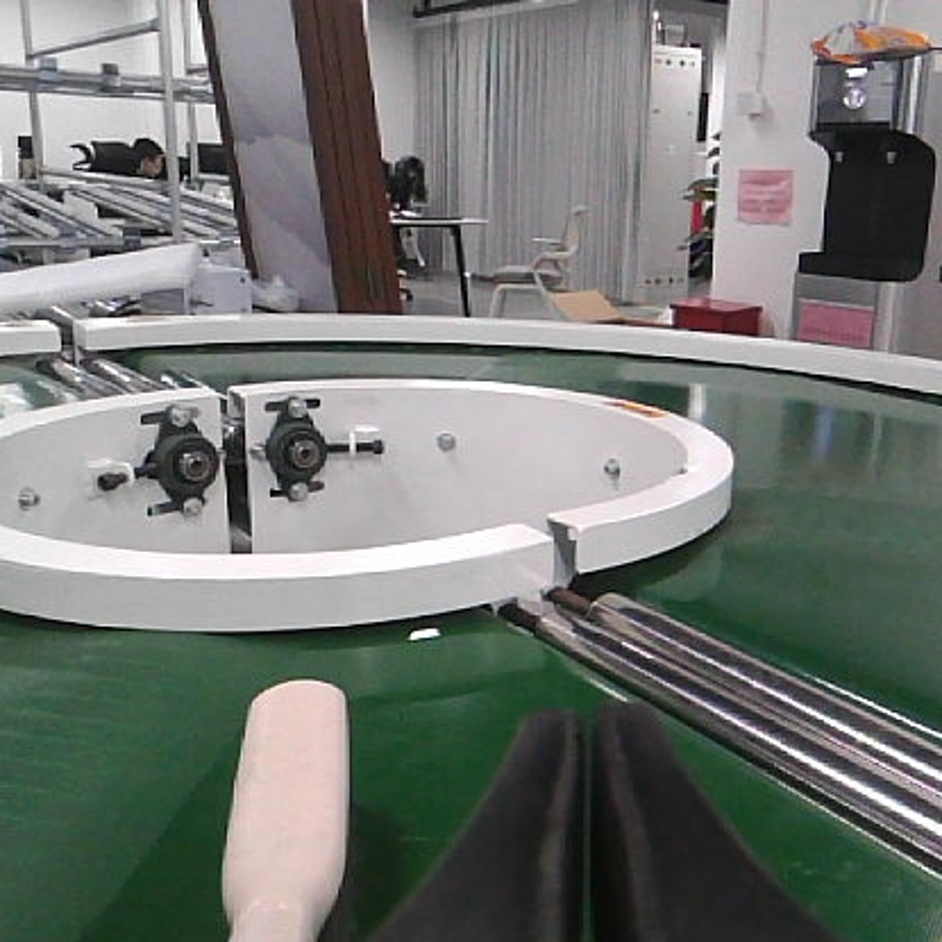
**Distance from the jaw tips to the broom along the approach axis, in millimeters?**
195 millimeters

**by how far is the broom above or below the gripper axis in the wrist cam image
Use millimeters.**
down by 152 millimeters

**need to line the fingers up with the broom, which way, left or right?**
left

